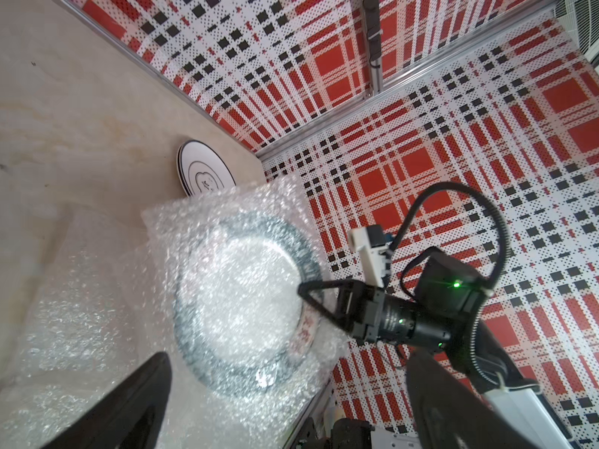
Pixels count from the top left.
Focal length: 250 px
What is the Euclidean distance between point (563, 231) and point (77, 401)? Measure in centimetres.
96.4 cm
Is point (414, 27) farther from the camera than point (54, 229), or is it the other way around?
Point (414, 27)
distance from point (561, 164) to point (456, 334)? Measure in centimetres.
64.3 cm
Which is further into the scene, point (376, 16) or point (77, 401)?
Point (376, 16)
Which is the more faraway one, point (561, 164) or point (456, 334)?
Point (561, 164)
camera to point (563, 231) distance pls
Measure in centimetres.
65.4 cm
Next, the distance between point (376, 16) and point (54, 229). Measure in centimetres.
68.3 cm
